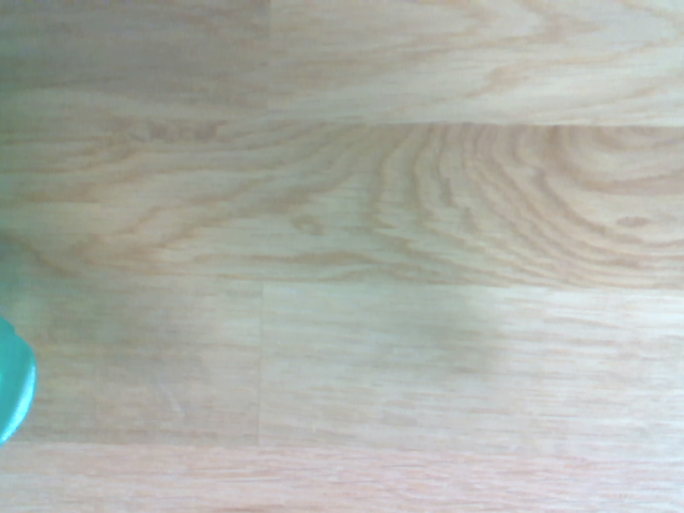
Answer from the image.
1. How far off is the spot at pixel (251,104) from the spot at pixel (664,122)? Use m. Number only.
0.125
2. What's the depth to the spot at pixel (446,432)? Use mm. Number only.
200
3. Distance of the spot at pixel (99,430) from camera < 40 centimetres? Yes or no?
yes
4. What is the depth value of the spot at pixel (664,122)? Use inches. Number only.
7.8
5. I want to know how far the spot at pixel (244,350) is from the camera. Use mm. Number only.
200
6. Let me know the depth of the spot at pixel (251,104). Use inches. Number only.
7.8
